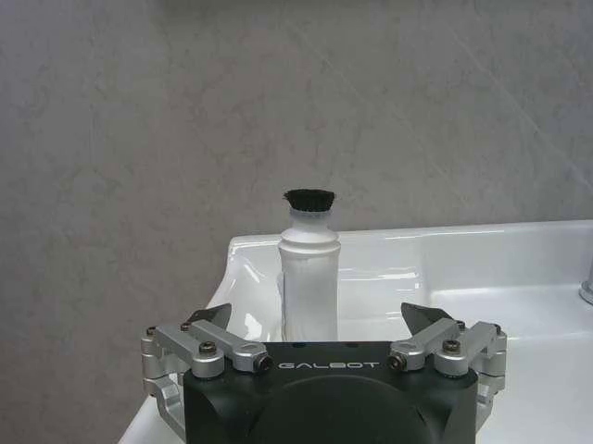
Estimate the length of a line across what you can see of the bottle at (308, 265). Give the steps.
Physical span ≈ 3.5 cm
Edges: (282, 265), (337, 265)
Apparent span = 337 − 282 = 55 px
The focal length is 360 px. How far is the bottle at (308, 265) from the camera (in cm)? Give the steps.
Depth = focal length × physical span / apparent span = 360 × 3.5 / 55 = 22.9 cm
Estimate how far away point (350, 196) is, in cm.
41.9
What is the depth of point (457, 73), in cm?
38.1
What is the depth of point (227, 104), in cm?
39.9
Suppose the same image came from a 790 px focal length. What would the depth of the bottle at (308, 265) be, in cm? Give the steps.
Depth = focal length × physical span / apparent span = 790 × 3.5 / 55 = 50.3 cm
